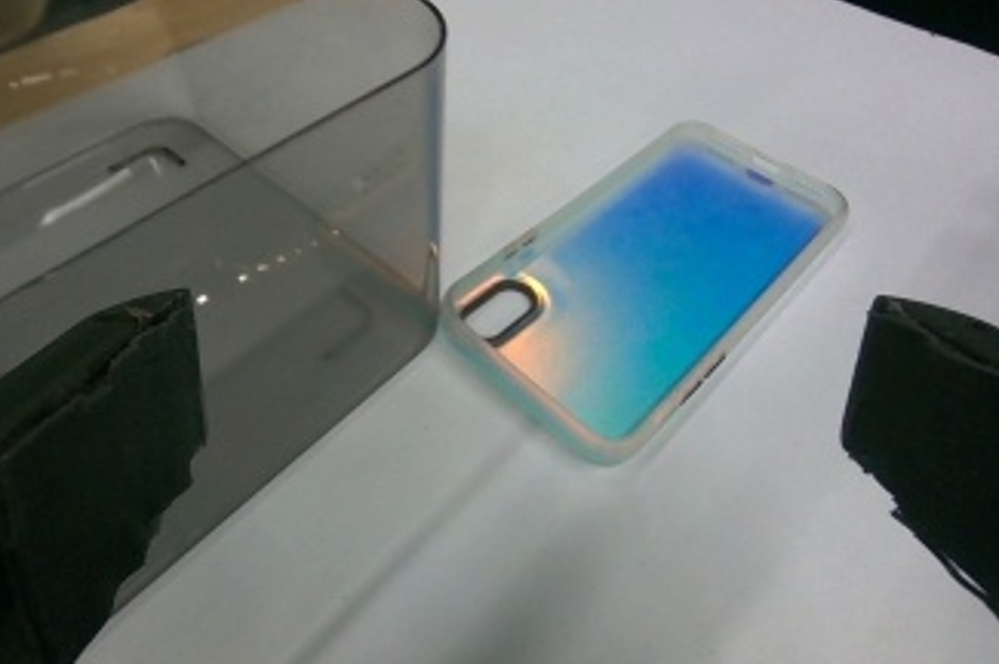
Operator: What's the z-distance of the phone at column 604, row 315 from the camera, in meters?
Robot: 0.217 meters.
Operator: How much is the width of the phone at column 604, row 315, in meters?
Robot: 0.078 meters.
